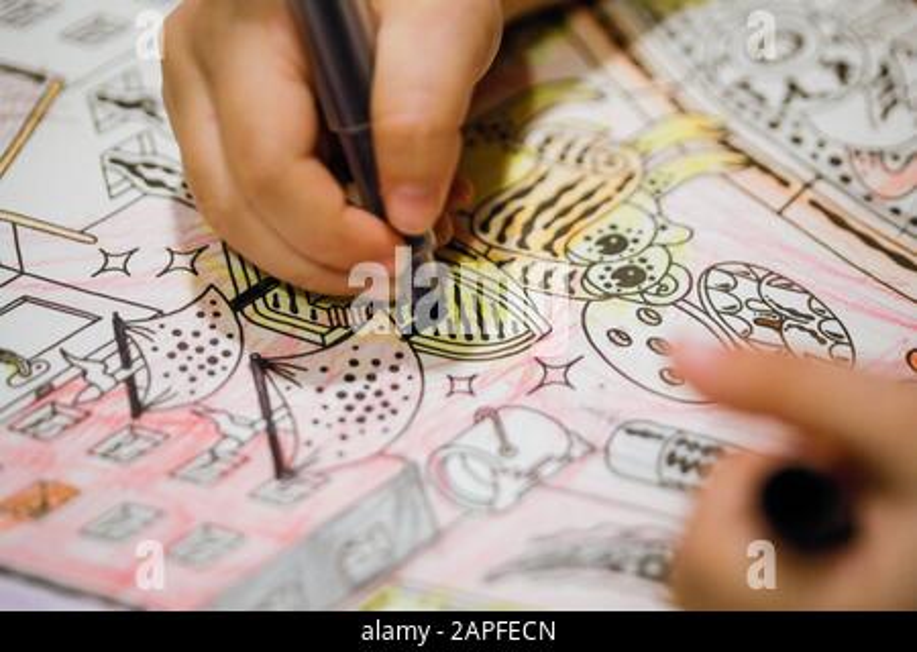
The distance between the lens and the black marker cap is 183 millimetres.
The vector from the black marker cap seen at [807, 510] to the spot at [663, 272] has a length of 60 millimetres.
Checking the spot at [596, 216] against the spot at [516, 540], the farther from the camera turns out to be the spot at [596, 216].
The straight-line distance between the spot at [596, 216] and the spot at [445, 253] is 27 millimetres.
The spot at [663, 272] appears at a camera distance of 233 millimetres.
